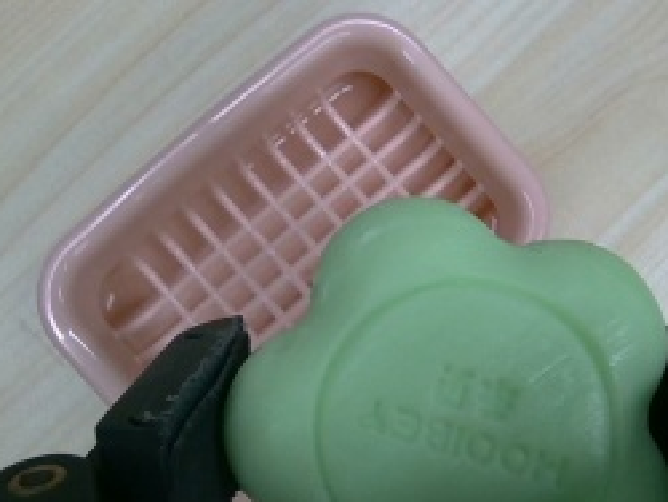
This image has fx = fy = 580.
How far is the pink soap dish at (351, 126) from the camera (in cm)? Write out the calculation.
Real span ~ 12.3 cm
Edges: (43, 278), (480, 112)
Apparent span = sqrt((480 - 43)**2 + (278 - 112)**2) = 467 px
Distance = focal length * real span / apparent span = 580 * 12.3 / 467 = 15.3 cm
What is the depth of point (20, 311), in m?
0.176
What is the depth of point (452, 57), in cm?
18.6
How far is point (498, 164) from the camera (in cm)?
15.7
